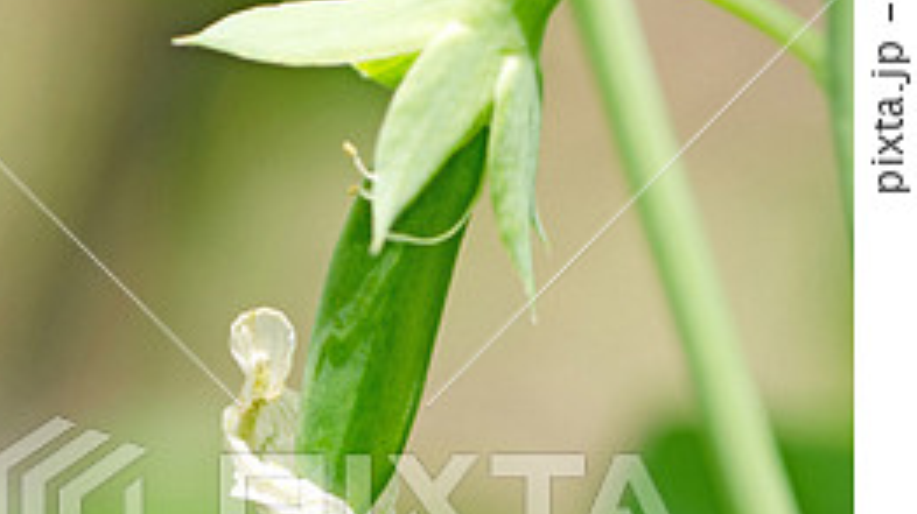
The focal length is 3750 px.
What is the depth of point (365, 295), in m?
0.24
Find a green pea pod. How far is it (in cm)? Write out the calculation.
Position in the image: (383, 333)
Edge pixels: (327, 487), (481, 131)
Size in the image = sqrt((481 - 327)**2 + (487 - 131)**2) = 388 px
Physical size ~ 2.4 cm
Distance = focal length * physical size / size in the image = 3750 * 2.4 / 388 = 23.2 cm
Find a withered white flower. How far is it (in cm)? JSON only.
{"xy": [295, 498], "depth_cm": 23.2}
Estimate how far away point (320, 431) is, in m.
0.24
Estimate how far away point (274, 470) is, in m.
0.23
